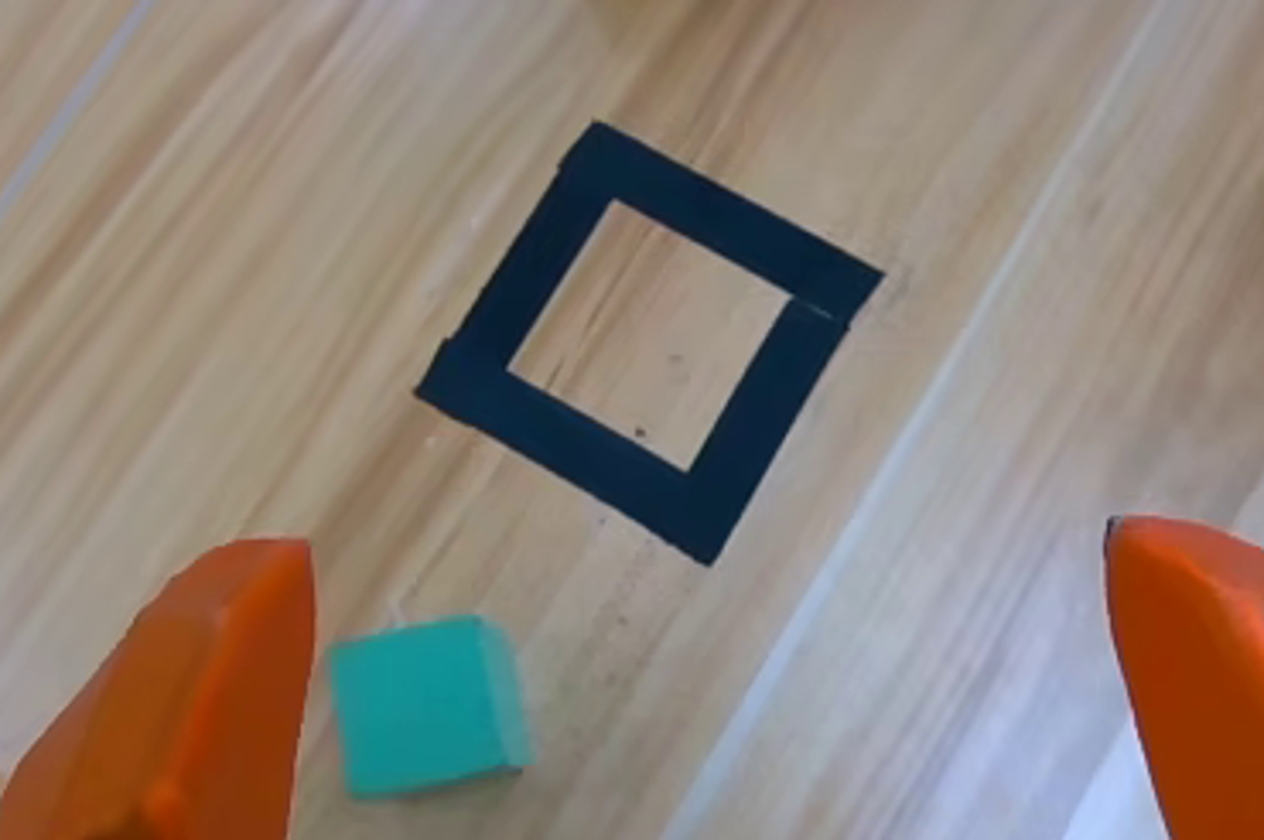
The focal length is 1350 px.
Let's figure out how wide the black tape at (688, 507) is.
(A) 2.1 inches
(B) 4.0 inches
(C) 1.1 inches
(D) 0.6 inches

B

Please compute the straight-line distance between the teal-green cube at (432, 715) and the black tape at (688, 507).
(A) 11.3 inches
(B) 3.8 inches
(C) 6.6 inches

B

